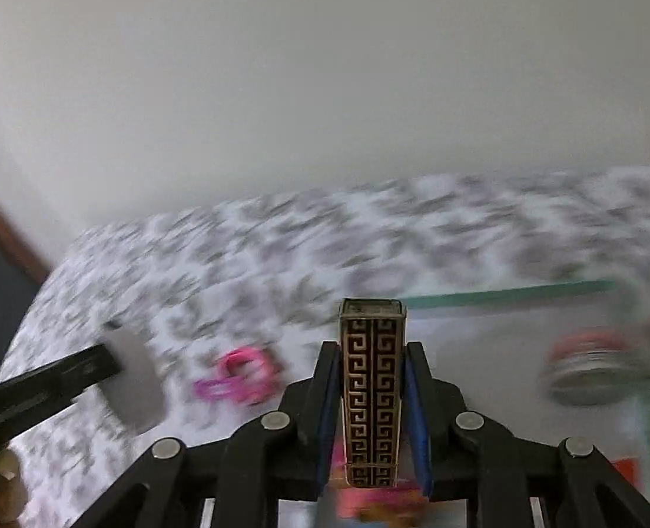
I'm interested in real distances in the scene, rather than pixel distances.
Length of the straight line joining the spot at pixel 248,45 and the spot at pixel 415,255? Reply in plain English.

The actual distance between the spot at pixel 248,45 and the spot at pixel 415,255 is close to 324 mm.

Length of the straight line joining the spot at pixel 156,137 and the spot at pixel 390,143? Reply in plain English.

The actual distance between the spot at pixel 156,137 and the spot at pixel 390,143 is close to 387 mm.

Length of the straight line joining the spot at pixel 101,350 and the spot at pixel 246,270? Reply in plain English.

The actual distance between the spot at pixel 101,350 and the spot at pixel 246,270 is close to 284 mm.

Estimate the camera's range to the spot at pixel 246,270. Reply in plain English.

The spot at pixel 246,270 is at a depth of 443 mm.

